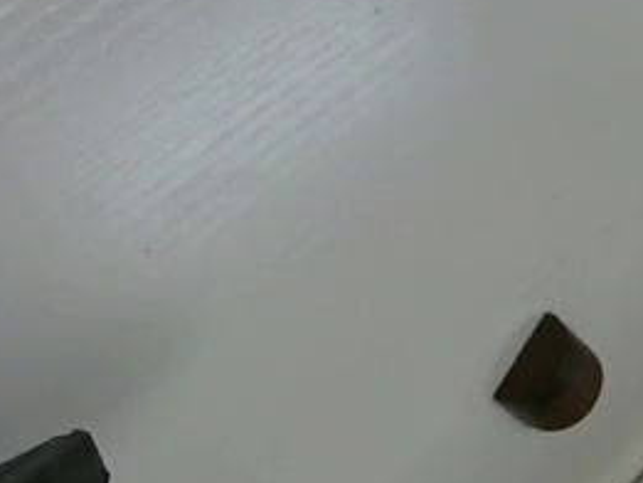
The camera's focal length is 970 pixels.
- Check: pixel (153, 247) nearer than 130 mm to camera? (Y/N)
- N.
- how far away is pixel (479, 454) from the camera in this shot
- 323 mm.
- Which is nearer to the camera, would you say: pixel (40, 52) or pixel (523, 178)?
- Pixel (40, 52).
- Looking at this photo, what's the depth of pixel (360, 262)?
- 270 mm.
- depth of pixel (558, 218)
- 312 mm.
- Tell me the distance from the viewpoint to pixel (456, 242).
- 289 mm.
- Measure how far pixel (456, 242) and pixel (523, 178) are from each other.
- 31 mm.
